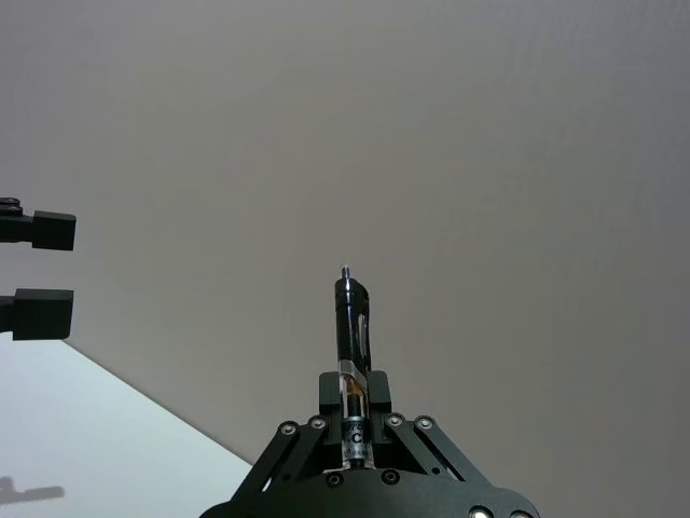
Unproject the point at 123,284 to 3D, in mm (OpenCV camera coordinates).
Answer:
(-235, 27, 453)

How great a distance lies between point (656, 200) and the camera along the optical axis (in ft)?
0.814

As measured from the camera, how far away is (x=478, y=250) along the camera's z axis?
293 millimetres

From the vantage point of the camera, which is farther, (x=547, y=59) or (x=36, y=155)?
(x=36, y=155)

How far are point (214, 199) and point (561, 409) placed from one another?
1.076 feet

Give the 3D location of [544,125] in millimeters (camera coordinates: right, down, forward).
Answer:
(132, -87, 274)

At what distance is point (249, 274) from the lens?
38.0 cm

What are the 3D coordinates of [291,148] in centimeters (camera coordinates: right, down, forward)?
(-4.3, -9.4, 36.0)

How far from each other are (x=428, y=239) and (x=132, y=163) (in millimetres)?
329

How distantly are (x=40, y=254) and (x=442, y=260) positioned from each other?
492 millimetres

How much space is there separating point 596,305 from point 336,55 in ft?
0.869

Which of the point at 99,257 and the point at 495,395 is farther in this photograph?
the point at 99,257

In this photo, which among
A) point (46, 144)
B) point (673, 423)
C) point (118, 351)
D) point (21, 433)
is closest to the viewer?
point (673, 423)

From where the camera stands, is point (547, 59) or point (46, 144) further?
point (46, 144)

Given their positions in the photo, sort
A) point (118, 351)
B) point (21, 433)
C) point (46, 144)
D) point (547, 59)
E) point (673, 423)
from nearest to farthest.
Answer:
1. point (673, 423)
2. point (547, 59)
3. point (21, 433)
4. point (118, 351)
5. point (46, 144)

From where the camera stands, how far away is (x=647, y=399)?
250 millimetres

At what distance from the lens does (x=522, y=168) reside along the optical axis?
280mm

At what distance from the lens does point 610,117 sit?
0.258 m

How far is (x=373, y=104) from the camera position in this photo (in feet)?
1.075

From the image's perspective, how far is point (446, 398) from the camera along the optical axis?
302 mm

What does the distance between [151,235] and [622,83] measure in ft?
1.365

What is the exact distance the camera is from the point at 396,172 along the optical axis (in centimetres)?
31.9

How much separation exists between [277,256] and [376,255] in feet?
0.300
